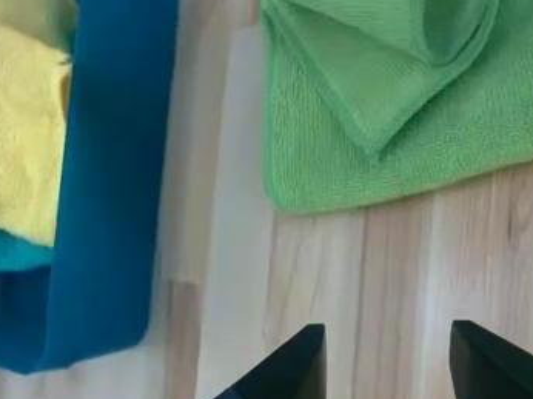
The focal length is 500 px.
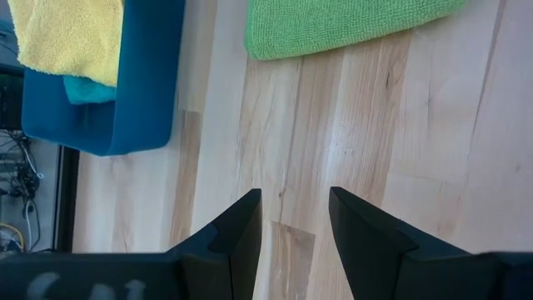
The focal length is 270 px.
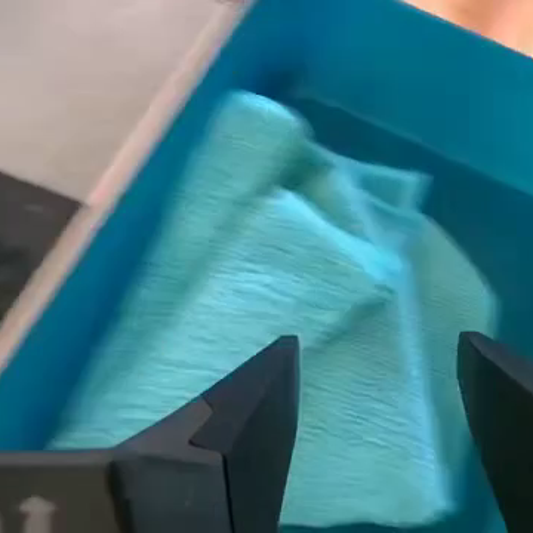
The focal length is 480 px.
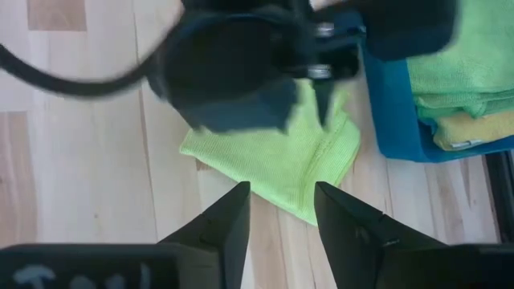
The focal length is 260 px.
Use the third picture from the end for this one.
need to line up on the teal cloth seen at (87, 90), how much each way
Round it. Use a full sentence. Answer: Depth aside, aligning with the teal cloth seen at (87, 90) needs a move of 23 cm left and 2 cm up.
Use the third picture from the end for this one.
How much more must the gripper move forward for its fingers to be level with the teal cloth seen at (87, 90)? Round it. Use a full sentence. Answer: Projected onto the approach axis, the distance from the fingertips to the teal cloth seen at (87, 90) comes to 23 cm.
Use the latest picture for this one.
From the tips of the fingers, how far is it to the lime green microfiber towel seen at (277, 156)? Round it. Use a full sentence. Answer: The lime green microfiber towel seen at (277, 156) sits 18 cm from the gripper's fingertips.
